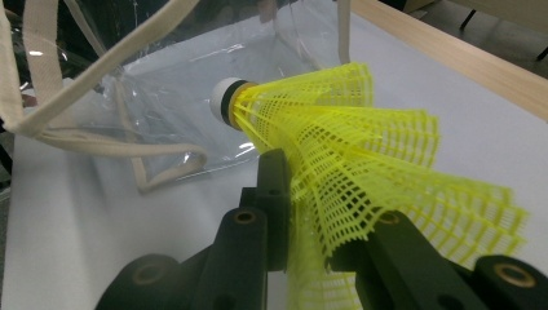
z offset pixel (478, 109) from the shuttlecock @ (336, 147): 8.2in.
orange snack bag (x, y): Not in view.
